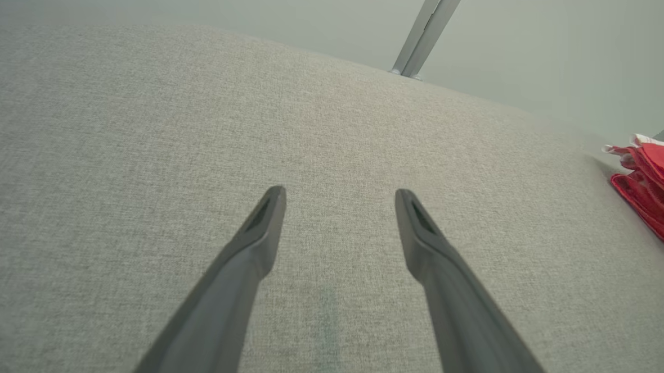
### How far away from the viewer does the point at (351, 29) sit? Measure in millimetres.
575

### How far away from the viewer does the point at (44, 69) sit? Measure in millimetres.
188

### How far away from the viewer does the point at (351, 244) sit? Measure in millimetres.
171

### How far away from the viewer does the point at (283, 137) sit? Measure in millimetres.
209

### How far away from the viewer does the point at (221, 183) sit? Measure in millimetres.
170

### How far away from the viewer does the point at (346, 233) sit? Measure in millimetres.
174

